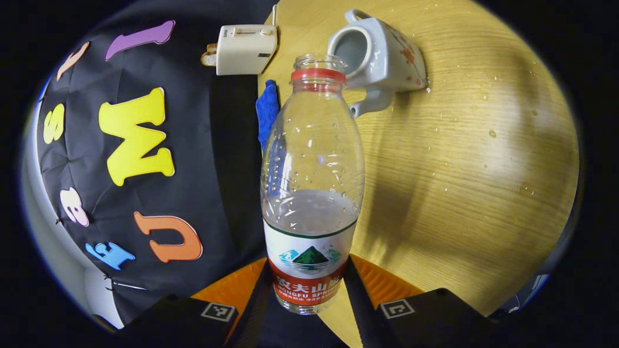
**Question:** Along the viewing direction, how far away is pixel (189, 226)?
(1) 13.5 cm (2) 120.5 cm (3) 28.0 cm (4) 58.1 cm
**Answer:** 4

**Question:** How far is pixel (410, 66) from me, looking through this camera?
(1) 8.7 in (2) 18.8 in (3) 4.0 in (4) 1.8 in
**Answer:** 3

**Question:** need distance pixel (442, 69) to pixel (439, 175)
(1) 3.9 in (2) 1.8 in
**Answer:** 1

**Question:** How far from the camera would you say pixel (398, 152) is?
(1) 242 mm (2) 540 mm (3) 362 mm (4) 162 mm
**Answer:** 4

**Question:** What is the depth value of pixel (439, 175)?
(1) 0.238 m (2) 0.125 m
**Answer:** 2

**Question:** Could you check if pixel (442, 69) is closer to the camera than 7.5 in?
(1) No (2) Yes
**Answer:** 2

